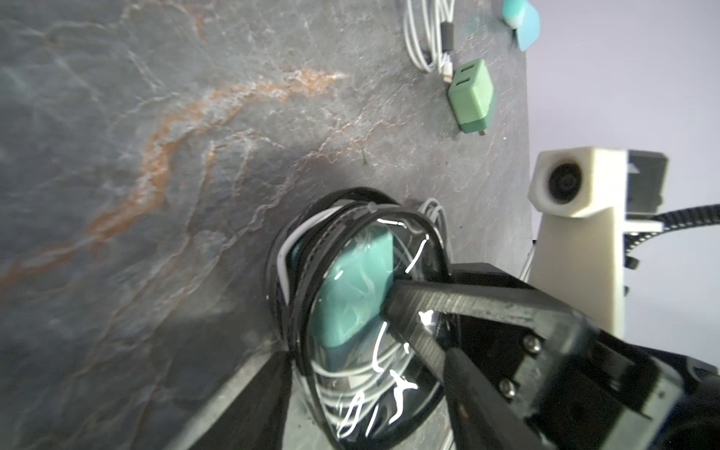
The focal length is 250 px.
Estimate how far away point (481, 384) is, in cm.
7.0
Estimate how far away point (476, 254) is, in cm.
29.3
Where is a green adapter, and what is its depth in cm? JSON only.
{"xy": [471, 92], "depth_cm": 21.7}
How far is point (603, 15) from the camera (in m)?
0.42
